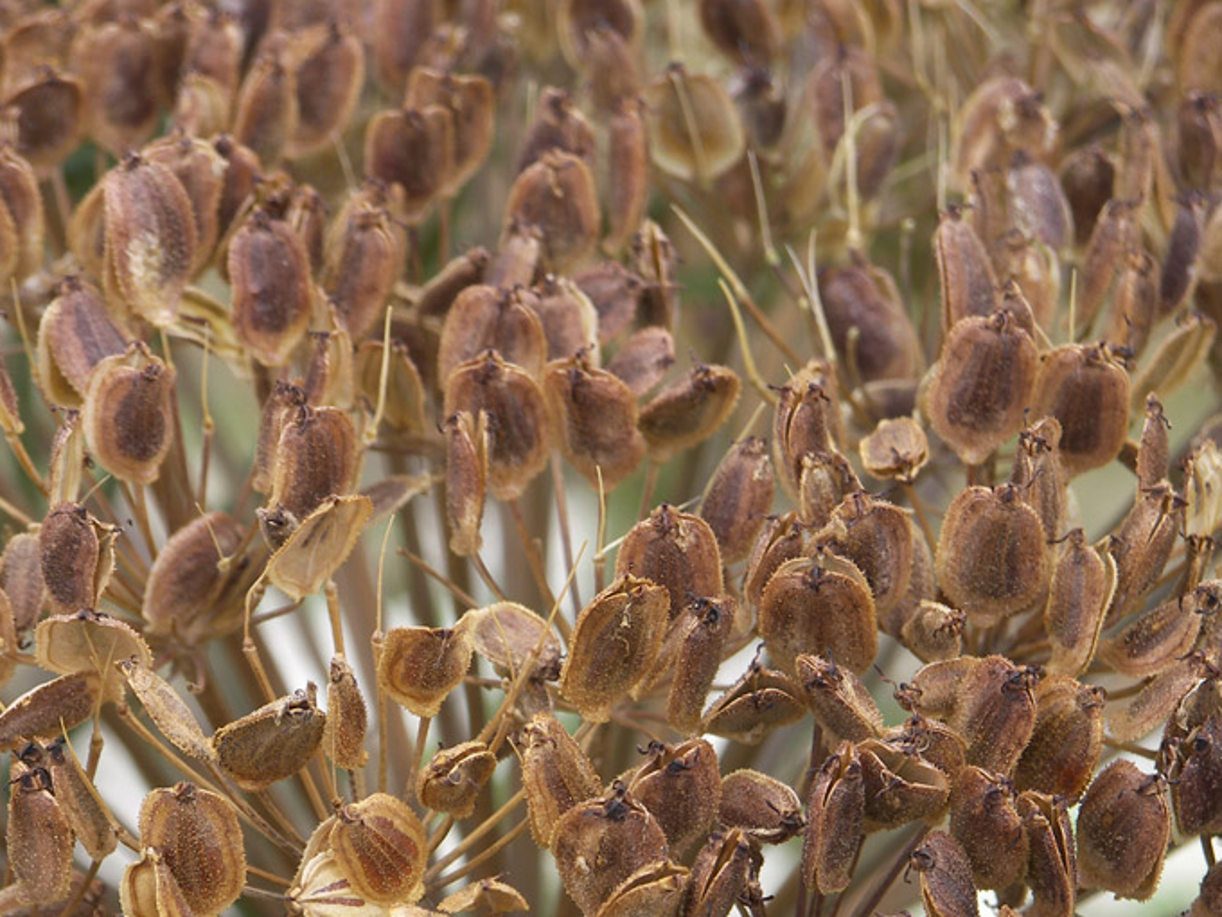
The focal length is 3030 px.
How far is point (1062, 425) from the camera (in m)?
0.183
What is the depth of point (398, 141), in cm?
20.7
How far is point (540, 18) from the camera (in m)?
0.235
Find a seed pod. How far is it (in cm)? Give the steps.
Pixel: (148, 238)
Edges: (137, 155), (159, 324)
Size in the image = sqrt((159 - 137)**2 + (324 - 155)**2) = 170 px
Real size ~ 1.1 cm
Distance from the camera = focal length * real size / size in the image = 3030 * 1.1 / 170 = 19.6 cm
